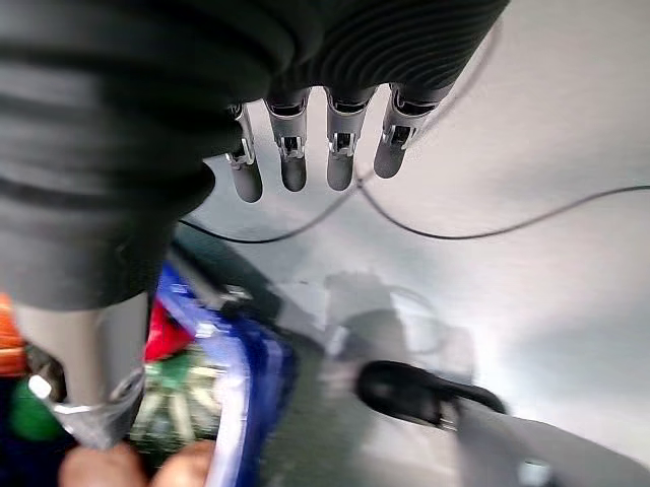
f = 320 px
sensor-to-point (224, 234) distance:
23.4in
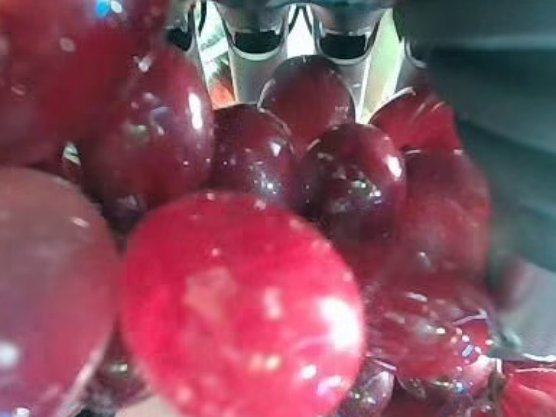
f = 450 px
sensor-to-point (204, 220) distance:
2.6in
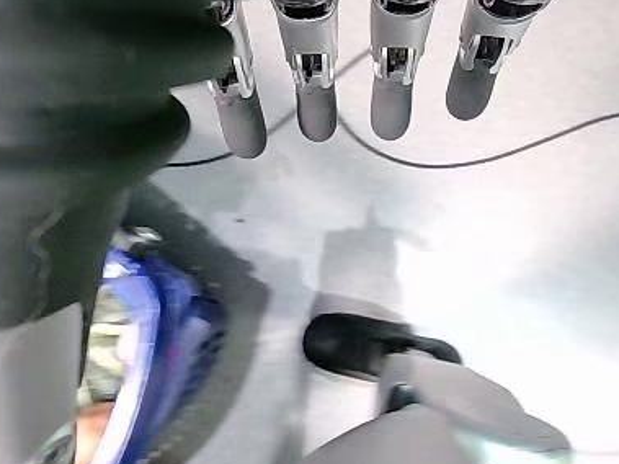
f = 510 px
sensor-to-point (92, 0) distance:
1.7in
